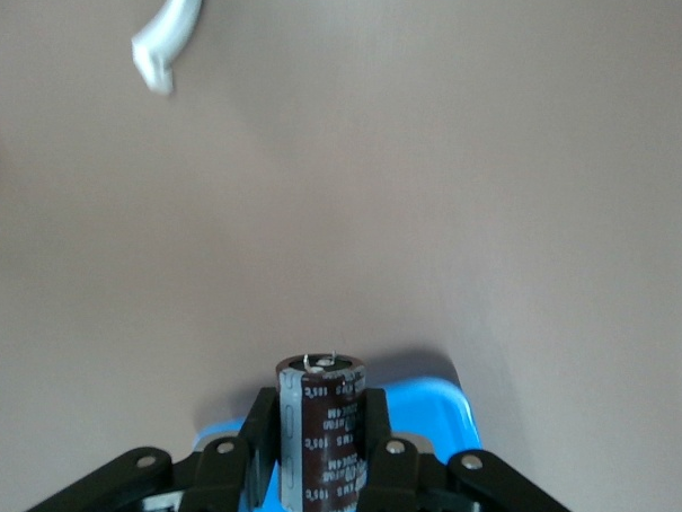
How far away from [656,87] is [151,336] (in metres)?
0.465

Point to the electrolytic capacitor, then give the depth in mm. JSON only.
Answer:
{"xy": [321, 448], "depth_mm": 132}

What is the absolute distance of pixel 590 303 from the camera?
36.7 cm

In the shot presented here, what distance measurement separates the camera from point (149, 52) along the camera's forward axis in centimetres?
31.4

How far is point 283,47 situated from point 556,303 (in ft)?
0.995

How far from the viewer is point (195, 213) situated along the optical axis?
372mm

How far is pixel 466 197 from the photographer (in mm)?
349

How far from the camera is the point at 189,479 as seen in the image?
0.109 metres

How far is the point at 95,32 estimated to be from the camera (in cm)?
33.5

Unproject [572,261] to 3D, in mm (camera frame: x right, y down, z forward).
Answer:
(192, 4, 357)

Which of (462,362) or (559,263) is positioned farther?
(462,362)

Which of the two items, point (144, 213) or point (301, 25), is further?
point (144, 213)

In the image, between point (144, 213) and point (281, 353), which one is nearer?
point (144, 213)

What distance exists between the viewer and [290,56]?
328 millimetres

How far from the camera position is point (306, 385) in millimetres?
131

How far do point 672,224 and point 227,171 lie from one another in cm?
36.0

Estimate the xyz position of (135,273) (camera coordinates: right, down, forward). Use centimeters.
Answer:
(-18.4, 1.6, 39.4)

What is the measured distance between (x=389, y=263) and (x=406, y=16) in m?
0.187
